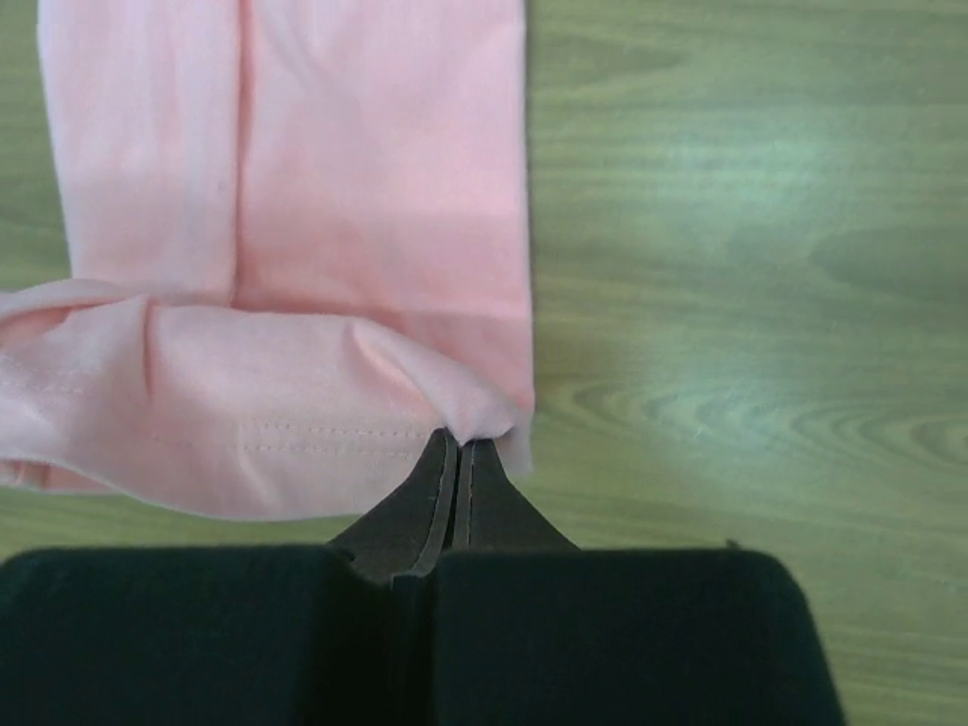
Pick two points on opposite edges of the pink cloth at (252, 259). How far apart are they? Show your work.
True span: about 20.0 cm
Edge pixels: (71, 259), (527, 259)
Span in the image = 527 - 71 = 456 px
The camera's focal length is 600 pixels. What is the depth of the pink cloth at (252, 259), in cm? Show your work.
Distance from the camera = focal length * true span / span in the image = 600 * 20.0 / 456 = 26.3 cm
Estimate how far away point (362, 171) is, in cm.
23.8
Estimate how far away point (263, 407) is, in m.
0.17
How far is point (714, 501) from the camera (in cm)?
25.9
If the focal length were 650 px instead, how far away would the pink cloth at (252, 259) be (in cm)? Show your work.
Distance from the camera = focal length * true span / span in the image = 650 * 20.0 / 456 = 28.5 cm
